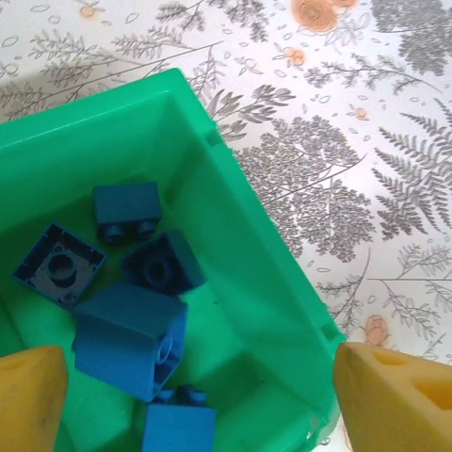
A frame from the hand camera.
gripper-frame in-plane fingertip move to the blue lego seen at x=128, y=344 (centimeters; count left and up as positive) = +2.7, -3.3
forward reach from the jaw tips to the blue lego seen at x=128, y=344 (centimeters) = 4.0
